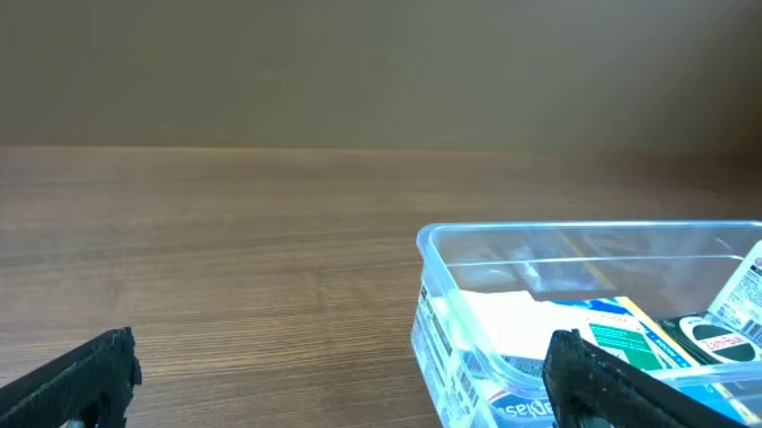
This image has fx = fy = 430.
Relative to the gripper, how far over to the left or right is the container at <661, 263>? Right 25.6cm.
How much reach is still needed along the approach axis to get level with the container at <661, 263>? About 21.2cm.
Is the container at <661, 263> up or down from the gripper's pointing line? Down.
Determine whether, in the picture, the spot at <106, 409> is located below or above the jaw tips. Below.
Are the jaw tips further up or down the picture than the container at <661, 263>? Down.
